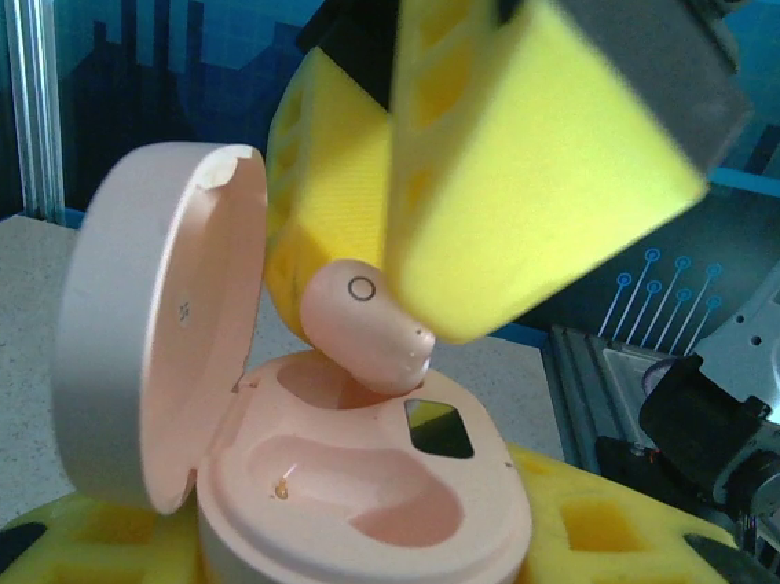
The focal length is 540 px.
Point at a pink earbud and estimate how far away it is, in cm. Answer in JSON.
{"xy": [365, 316], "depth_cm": 7.5}
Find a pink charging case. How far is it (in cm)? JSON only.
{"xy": [367, 506], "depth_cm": 6.1}
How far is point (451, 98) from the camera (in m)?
0.067
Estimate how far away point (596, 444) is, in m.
0.497
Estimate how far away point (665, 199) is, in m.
0.065
